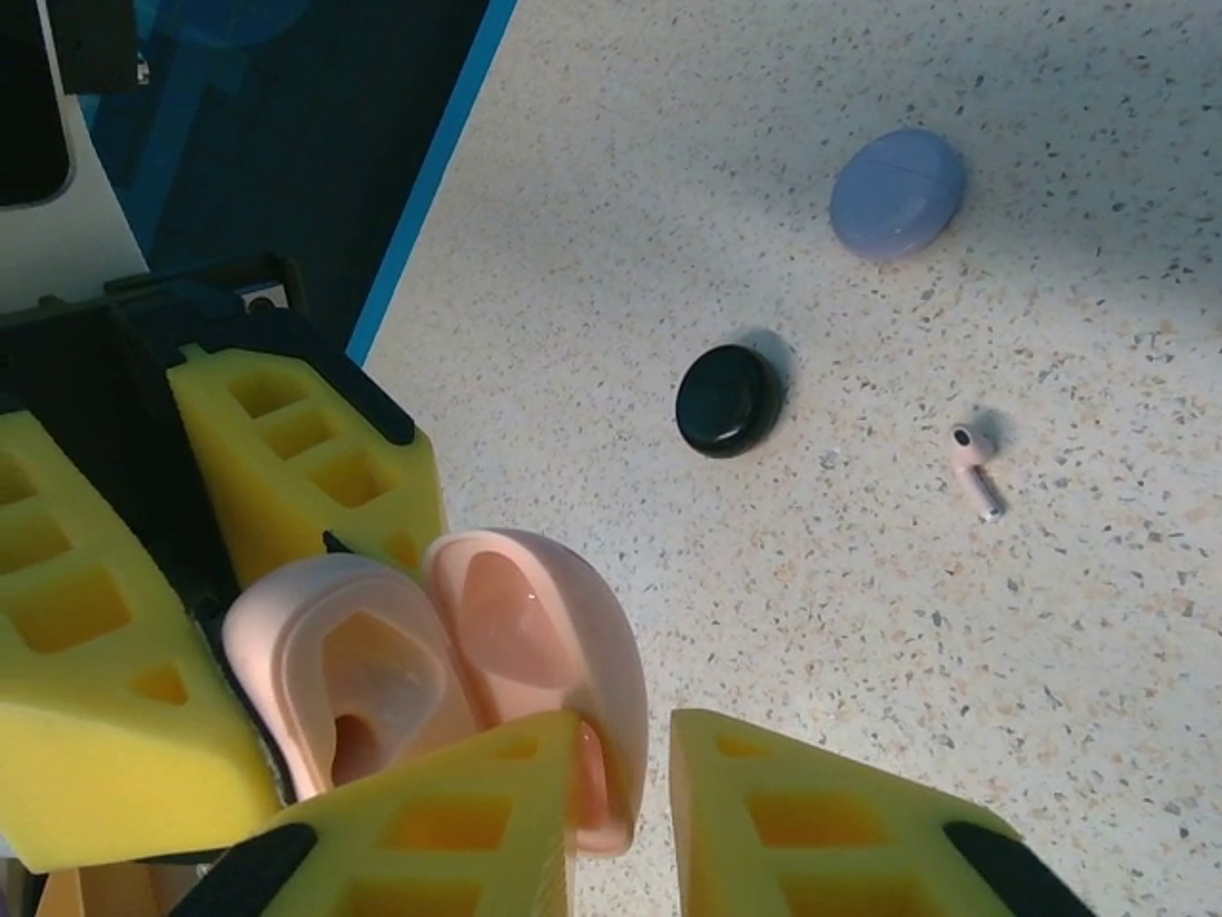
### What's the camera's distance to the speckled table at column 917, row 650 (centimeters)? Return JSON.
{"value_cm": 25.1}

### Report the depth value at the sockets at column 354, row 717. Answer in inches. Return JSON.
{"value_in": 3.4}

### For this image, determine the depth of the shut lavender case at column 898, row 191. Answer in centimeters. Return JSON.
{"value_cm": 27.2}

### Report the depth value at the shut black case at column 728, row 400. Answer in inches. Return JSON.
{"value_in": 12.2}

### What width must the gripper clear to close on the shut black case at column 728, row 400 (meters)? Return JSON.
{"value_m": 0.048}

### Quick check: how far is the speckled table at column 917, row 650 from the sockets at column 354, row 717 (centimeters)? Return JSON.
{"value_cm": 21.4}

